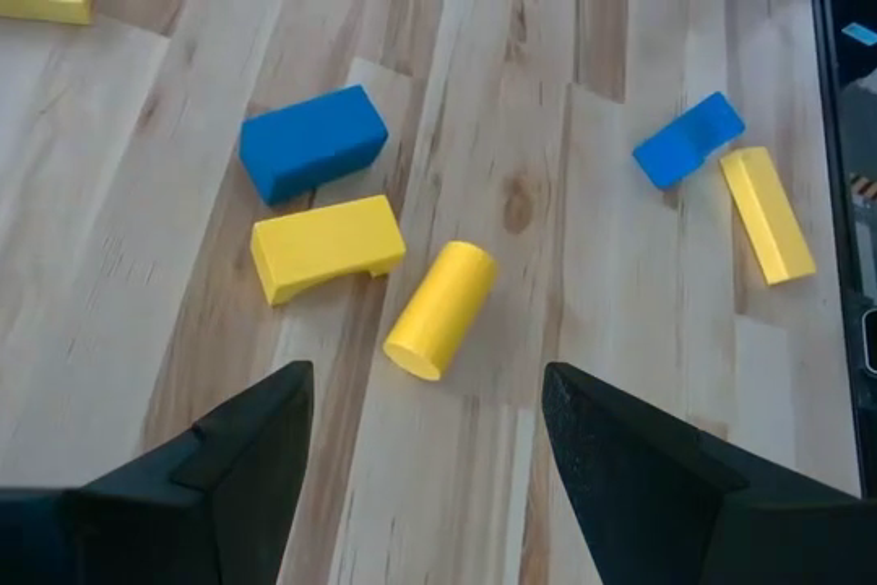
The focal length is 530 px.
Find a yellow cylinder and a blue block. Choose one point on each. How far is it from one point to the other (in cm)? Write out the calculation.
Yellow cylinder: pixel (439, 309), depth ≈ 23.1 cm
Blue block: pixel (314, 138), depth ≈ 23.0 cm
Gap in the image plane ≈ 9.3 cm
Depth gap = 23.1 - 23.0 = 0.1 cm
Total distance = √(gap in the image plane² + depth gap²) = √(9.3² + 0.1²) = 9.3 cm
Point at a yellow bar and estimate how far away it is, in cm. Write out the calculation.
Position in the image: (328, 246)
Opposite edges: (256, 266), (397, 227)
Size in pixels = √((397 - 256)² + (266 - 227)²) = 146 px
Physical size ≈ 6.2 cm
Distance = focal length · physical size / size in pixels = 530 · 6.2 / 146 = 22.5 cm
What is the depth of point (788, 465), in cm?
29.9
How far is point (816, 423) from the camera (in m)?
0.313
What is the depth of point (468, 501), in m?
0.238
